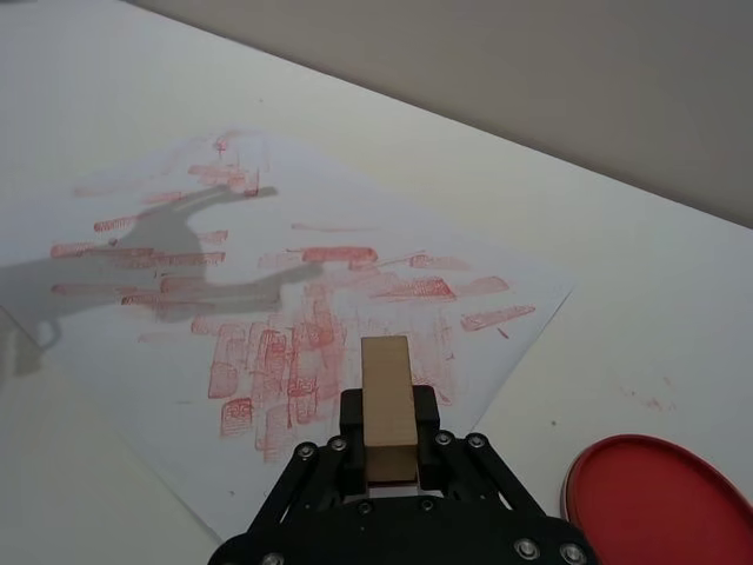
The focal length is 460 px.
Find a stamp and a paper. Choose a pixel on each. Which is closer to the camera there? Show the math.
Stamp: at (388, 393), depth: about 15.6 cm
Paper: at (353, 218), depth: about 28.2 cm
Depths: 15.6 < 28.2
Closer: stamp
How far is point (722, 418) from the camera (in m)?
0.195
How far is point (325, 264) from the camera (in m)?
0.250
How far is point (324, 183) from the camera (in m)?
0.308
